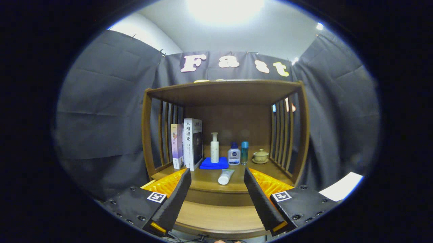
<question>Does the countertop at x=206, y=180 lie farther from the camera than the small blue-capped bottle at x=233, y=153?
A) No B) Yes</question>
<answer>A)</answer>
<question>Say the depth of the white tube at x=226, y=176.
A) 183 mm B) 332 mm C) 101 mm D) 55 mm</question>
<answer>B)</answer>
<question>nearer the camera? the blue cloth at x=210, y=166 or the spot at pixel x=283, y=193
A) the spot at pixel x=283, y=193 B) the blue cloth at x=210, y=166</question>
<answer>A)</answer>
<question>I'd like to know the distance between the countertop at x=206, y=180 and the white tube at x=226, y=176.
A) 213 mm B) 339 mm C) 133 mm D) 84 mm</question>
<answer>D)</answer>
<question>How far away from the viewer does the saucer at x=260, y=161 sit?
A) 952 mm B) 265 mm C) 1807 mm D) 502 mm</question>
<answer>D)</answer>
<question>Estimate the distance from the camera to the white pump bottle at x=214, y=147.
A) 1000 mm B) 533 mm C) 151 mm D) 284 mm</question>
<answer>B)</answer>
